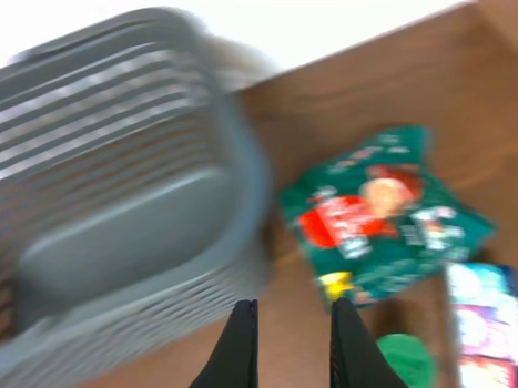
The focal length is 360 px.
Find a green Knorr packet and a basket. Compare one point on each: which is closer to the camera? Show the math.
Green Knorr packet: at (382, 223), depth: about 45.0 cm
Basket: at (110, 173), depth: about 53.5 cm
Comparison: 45.0 < 53.5
Closer: green Knorr packet
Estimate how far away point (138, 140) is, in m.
0.533
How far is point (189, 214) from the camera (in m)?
0.531
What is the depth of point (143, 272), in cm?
49.8
